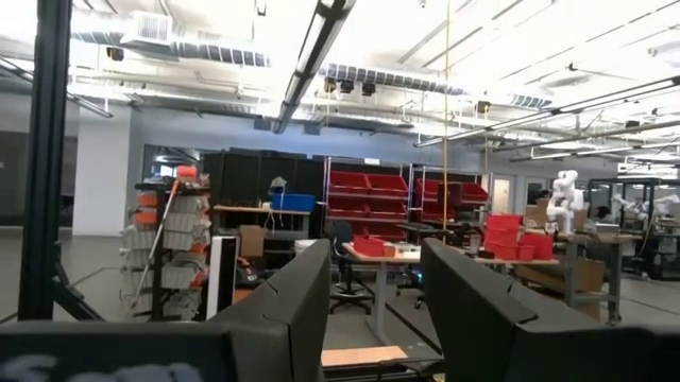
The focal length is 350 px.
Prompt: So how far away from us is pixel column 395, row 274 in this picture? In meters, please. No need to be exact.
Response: Estimated at 3.79 meters.

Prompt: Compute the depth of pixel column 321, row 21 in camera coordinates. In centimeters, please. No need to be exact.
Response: Its depth is about 220 centimeters.

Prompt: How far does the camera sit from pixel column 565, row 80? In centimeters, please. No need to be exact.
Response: 431 centimeters from the camera.

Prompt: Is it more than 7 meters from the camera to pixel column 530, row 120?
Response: no

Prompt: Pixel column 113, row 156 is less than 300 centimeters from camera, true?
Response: no

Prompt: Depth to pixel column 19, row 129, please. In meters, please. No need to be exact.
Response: 4.36 meters or so.

